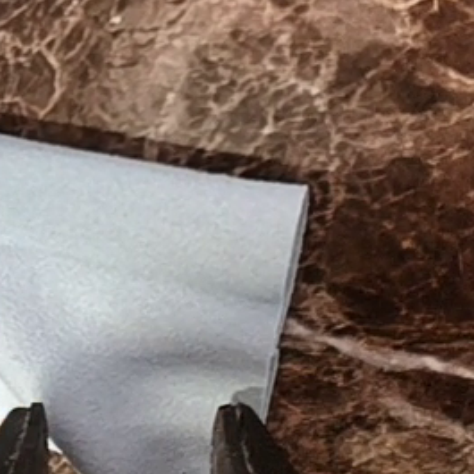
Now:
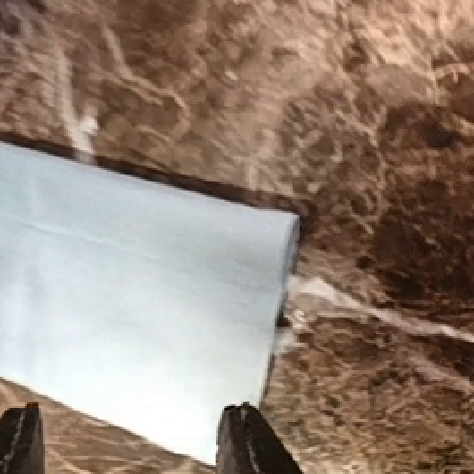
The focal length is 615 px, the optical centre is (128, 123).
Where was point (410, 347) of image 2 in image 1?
[381, 386]
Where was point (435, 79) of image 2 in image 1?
[406, 10]
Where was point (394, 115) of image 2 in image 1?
[348, 65]
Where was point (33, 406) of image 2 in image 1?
on the gripper
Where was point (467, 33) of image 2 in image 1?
out of view
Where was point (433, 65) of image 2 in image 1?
out of view
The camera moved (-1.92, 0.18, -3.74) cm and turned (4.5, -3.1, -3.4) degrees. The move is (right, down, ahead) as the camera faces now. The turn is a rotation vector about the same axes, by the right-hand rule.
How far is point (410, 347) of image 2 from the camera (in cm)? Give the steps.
Same point in image 1: (381, 386)
Lens distortion: too large to triangulate
Estimated depth: about 11.6 cm
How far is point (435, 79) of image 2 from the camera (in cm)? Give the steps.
Same point in image 1: (406, 10)
Lens distortion: too large to triangulate
Estimated depth: about 11.5 cm
